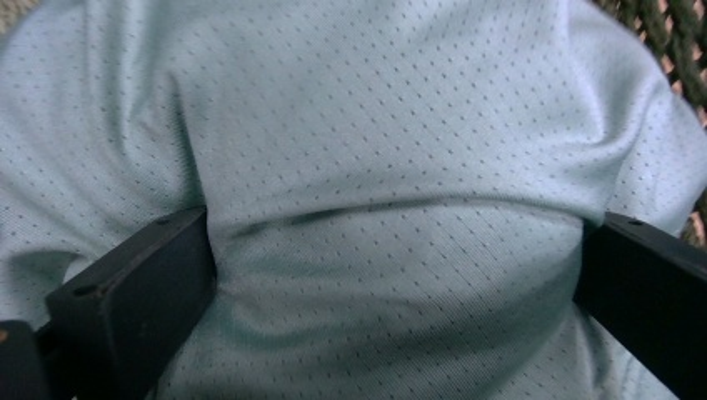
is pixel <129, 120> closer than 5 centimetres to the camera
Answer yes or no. no
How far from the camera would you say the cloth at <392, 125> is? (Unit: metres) Roughly 0.077 metres from the viewpoint.
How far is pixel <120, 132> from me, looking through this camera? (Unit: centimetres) I'd estimate 8.2 centimetres.
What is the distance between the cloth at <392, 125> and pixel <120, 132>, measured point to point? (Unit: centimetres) Estimated: 6.2 centimetres.
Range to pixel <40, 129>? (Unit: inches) It's roughly 3.3 inches from the lens.
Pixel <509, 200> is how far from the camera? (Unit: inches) Somewhere near 3.0 inches.
